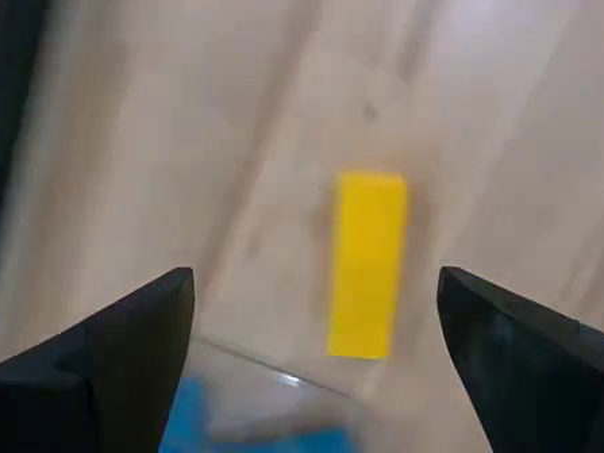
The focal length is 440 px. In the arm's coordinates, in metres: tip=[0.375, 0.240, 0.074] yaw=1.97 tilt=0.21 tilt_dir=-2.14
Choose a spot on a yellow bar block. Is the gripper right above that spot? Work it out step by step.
Yellow bar block: pixel (369, 260)
Going straight down, the gripper lands at: (326, 225)
Offset right in the picture ≈ 0.017 m
Offset up in the picture ≈ -0.011 m
Picture right, in the arm's axes = (cos(yaw), sin(yaw)) = (cos(1.97), sin(1.97)) = (-0.389, 0.921)
Picture up, in the arm's axes = (-sin(yaw), cos(yaw)) = (-0.921, -0.389)
Move = offset right · picture right + offset up · picture up = 0.017 · (-0.389, 0.921) + (-0.011) · (-0.921, -0.389) = (0.004, 0.020) m
New position = tip + move = (0.375, 0.240) + (0.004, 0.020) = (0.379, 0.260) m
Distance to move = √(0.004² + 0.020²) = 0.02040 m
Lined up (within 0.02 m)? 0.02040 ≥ 0.02, so no
